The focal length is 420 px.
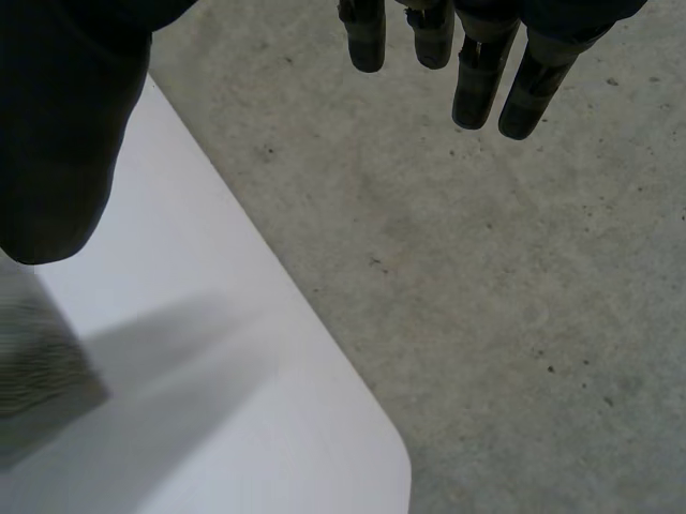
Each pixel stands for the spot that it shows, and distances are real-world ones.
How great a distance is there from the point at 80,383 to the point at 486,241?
0.438 metres

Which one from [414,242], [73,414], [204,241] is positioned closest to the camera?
[73,414]

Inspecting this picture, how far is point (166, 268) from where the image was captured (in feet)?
1.149

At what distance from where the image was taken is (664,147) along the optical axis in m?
0.461

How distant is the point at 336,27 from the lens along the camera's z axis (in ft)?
1.720

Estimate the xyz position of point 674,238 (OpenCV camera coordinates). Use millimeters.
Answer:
(376, -17, 469)

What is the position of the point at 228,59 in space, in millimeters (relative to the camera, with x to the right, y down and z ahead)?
(-147, -259, 560)

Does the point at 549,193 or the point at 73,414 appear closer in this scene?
the point at 73,414

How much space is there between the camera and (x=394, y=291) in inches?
21.54

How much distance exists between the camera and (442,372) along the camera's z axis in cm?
54.6

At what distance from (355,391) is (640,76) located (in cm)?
48.4

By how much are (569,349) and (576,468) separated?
15.4 centimetres

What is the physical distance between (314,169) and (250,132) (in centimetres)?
10.3

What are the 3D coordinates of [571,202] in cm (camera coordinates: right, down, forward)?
(27.1, -5.9, 48.8)

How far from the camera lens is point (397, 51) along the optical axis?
511mm

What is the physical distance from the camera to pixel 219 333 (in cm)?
35.6

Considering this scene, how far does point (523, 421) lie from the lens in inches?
20.84

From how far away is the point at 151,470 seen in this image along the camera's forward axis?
22.9cm

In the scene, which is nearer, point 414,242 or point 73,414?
point 73,414

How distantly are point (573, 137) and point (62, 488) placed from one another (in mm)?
545

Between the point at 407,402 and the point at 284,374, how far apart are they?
225 mm

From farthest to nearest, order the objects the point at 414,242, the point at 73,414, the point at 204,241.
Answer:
the point at 414,242
the point at 204,241
the point at 73,414
